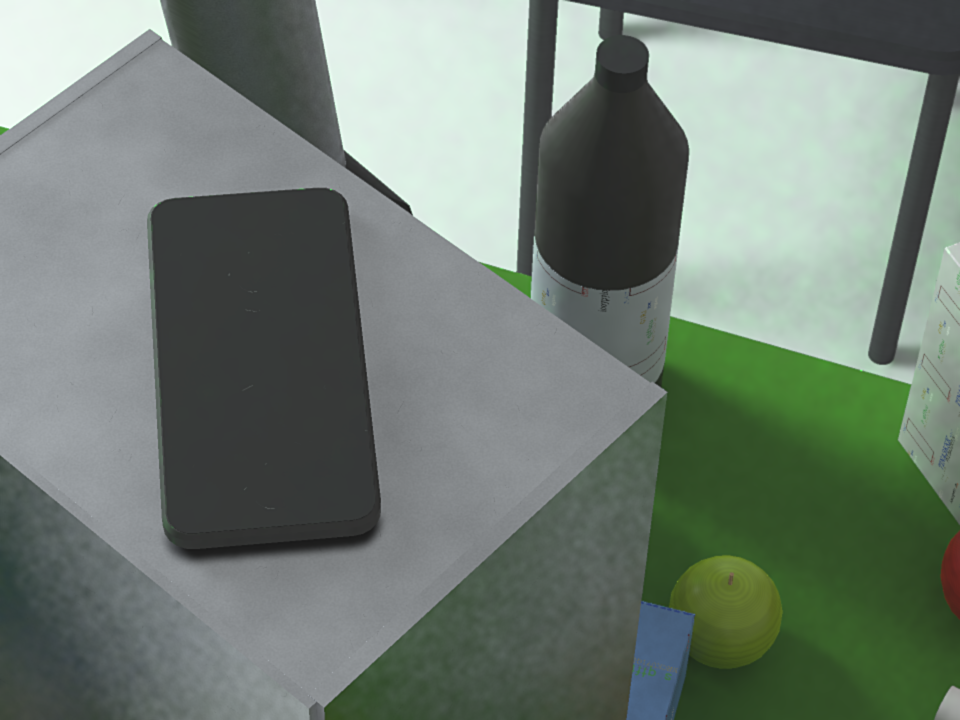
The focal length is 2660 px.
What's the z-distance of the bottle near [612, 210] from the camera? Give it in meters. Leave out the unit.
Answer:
1.53
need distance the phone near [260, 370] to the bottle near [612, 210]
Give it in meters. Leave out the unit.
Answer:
0.61
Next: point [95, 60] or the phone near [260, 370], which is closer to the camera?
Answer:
phone near [260, 370]
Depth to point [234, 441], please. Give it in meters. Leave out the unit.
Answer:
0.93
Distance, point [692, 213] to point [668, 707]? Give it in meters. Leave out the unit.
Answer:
1.44
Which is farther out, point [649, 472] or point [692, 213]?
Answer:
point [692, 213]
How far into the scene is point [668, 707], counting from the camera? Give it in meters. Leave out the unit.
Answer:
1.51
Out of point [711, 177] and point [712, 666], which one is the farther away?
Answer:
point [711, 177]
